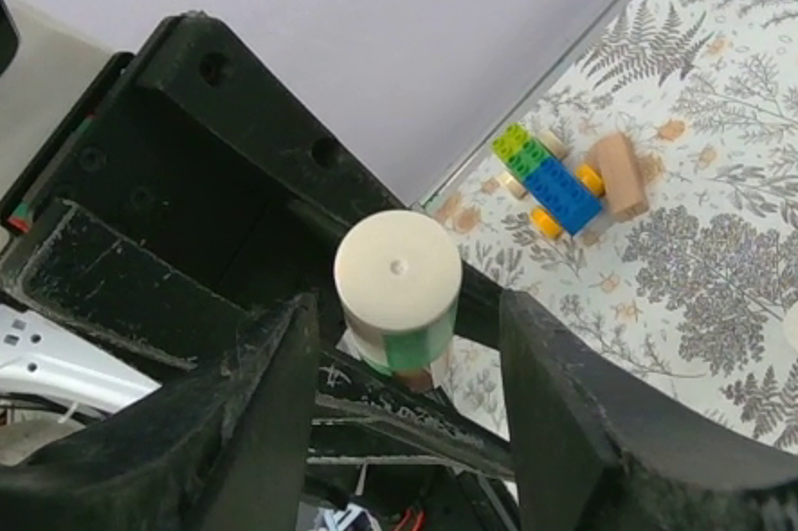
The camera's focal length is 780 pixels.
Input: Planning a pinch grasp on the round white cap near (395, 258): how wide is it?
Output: Probably around 23 mm.
